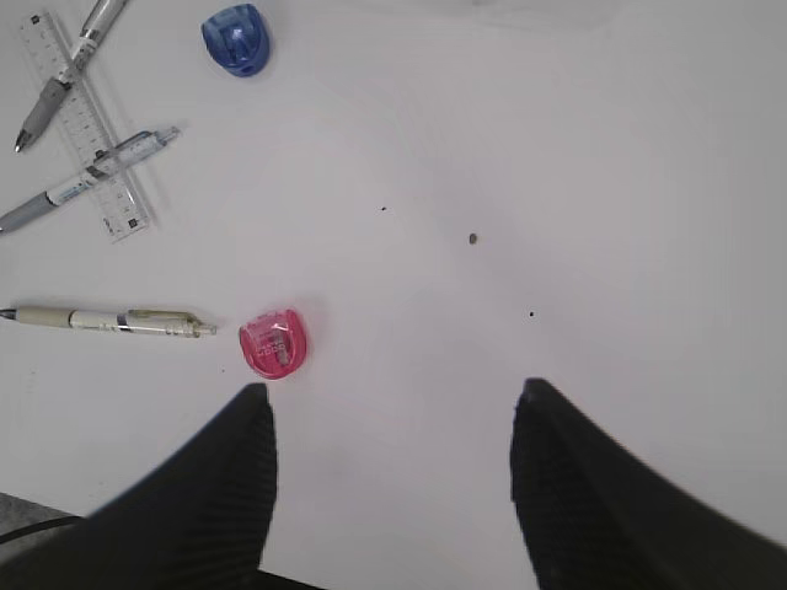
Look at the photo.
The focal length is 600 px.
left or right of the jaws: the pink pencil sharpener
left

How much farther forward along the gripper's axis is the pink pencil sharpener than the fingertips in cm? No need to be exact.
22 centimetres

